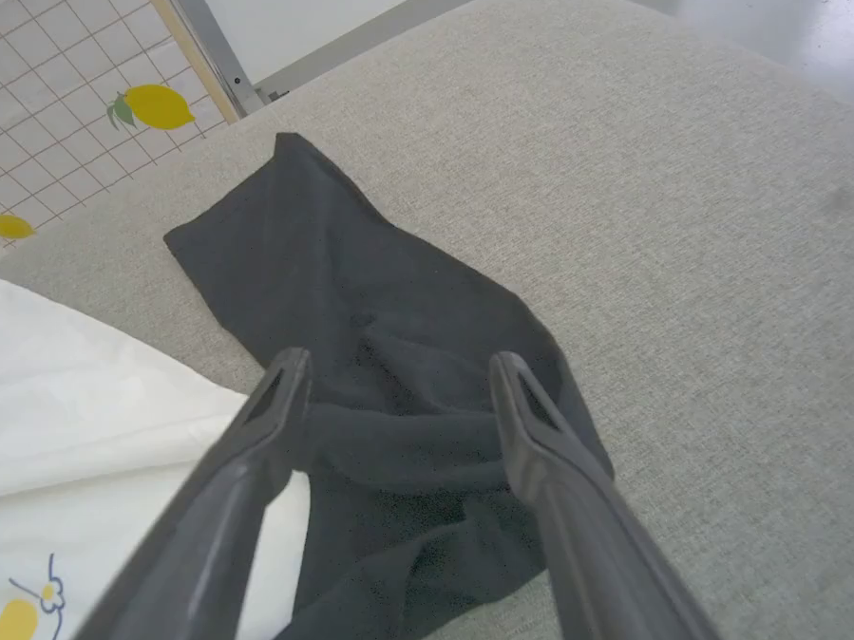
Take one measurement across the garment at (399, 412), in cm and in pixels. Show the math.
Actual size ≈ 21.1 cm
Endpoints: (350, 181), (445, 621)
Apparent size = √((445 - 350)² + (621 - 181)²) = 450 px
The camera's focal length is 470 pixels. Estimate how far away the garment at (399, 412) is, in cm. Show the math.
Distance = focal length · actual size / apparent size = 470 · 21.1 / 450 = 22.0 cm
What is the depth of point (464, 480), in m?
0.164
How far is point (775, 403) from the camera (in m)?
0.169
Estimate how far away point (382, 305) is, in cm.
21.9
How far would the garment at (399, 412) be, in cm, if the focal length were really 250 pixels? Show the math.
Distance = focal length · actual size / apparent size = 250 · 21.1 / 450 = 11.7 cm
